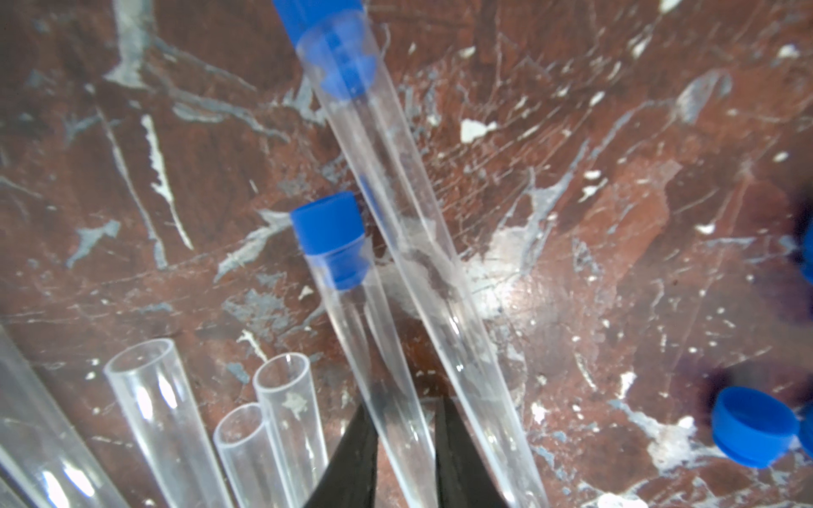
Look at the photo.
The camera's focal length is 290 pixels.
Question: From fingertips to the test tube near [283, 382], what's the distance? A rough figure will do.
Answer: 0.04 metres

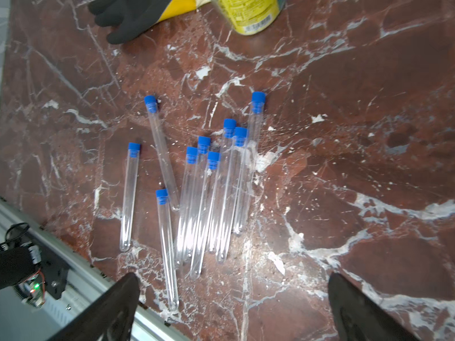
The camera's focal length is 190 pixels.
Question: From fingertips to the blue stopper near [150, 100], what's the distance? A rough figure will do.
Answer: 0.26 metres

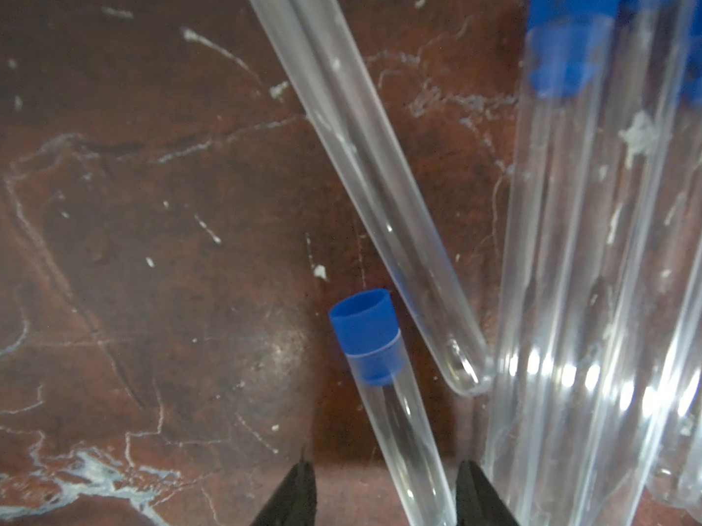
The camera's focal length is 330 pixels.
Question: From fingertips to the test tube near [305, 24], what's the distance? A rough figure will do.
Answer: 0.11 metres

